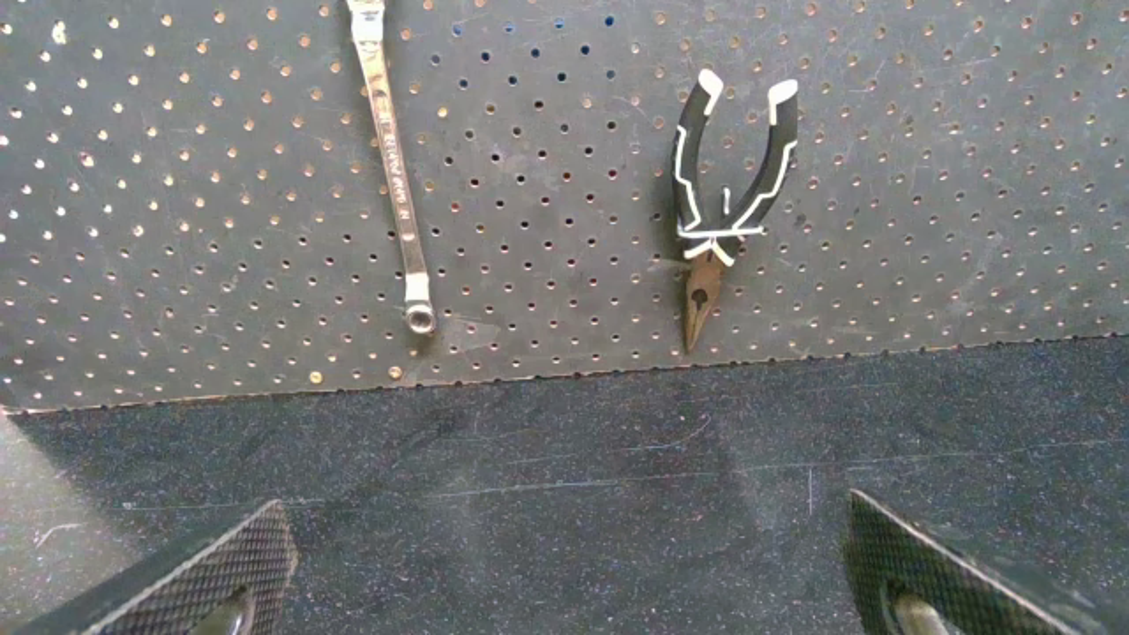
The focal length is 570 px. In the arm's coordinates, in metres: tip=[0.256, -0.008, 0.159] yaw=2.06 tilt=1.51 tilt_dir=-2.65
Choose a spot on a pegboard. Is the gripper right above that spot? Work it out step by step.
Pegboard: at (918, 161)
Where the gripper would land: below the picture
Offset right in the picture ≈ 0.193 m
Offset up in the picture ≈ 0.277 m
Picture right, in the arm's axes = (cos(yaw), sin(yaw)) = (cos(2.06), sin(2.06)) = (-0.470, 0.883)
Picture up, in the arm's axes = (-sin(yaw), cos(yaw)) = (-0.883, -0.470)
Move = offset right * picture right + offset up * picture up = 0.193 * (-0.470, 0.883) + 0.277 * (-0.883, -0.470) = (-0.335, 0.040) m
New position = tip + move = (0.256, -0.008) + (-0.335, 0.040) = (-0.079, 0.032) m
Length of the move = sqrt((-0.335)^2 + 0.040^2) = 0.337 m
Lined up (within 0.02 m)? 0.337 >= 0.02, so no
